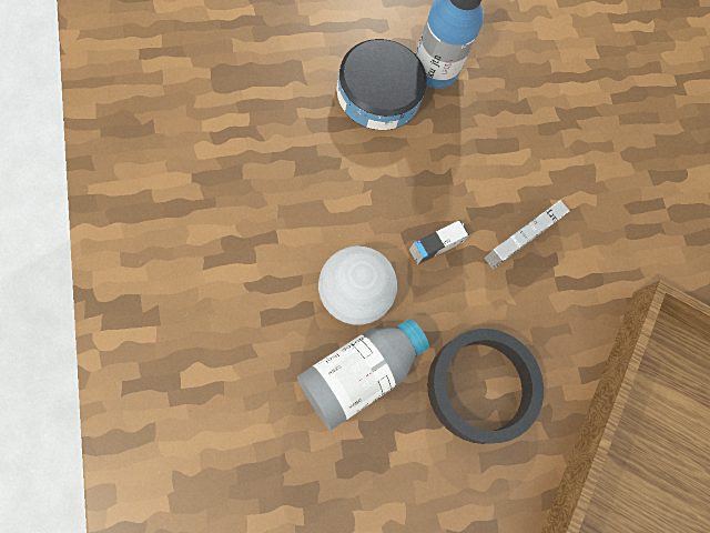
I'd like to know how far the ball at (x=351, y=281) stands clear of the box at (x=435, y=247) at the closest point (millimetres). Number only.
35
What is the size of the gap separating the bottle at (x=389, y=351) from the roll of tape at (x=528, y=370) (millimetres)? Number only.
12
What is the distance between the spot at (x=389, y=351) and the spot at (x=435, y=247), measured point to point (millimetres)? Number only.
115
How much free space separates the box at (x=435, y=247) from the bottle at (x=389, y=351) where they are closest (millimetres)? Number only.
59
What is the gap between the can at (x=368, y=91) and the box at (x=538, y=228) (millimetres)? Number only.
152
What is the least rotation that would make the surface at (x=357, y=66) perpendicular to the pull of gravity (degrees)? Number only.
0
